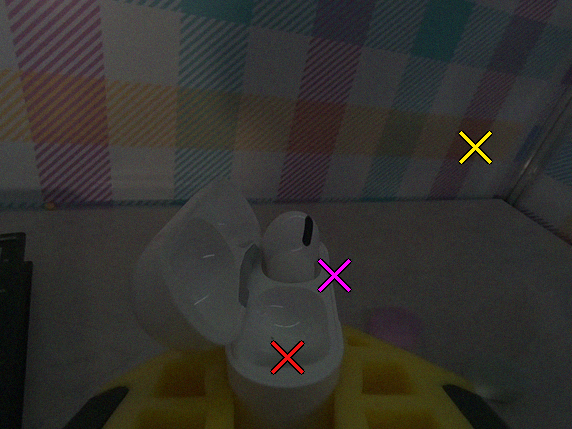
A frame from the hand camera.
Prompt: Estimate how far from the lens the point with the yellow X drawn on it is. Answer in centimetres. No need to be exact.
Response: The camera is 73 centimeters from the point with the yellow X drawn on it.

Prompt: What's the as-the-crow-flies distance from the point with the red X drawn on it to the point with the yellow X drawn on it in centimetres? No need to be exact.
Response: Somewhere around 80 centimeters.

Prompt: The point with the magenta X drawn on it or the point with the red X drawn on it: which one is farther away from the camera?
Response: The point with the magenta X drawn on it is the more distant one.

